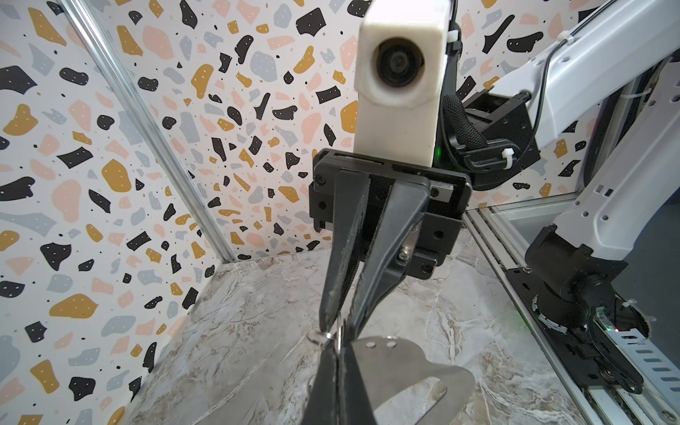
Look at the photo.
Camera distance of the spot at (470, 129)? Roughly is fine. Looks like 20 centimeters.
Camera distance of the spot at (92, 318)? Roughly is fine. Looks like 44 centimeters.
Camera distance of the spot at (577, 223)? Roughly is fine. Looks like 30 centimeters.
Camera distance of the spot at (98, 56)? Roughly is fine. Looks like 50 centimeters.
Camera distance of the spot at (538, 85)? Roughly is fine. Looks like 21 centimeters.
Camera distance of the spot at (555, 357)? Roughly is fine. Looks like 34 centimeters.
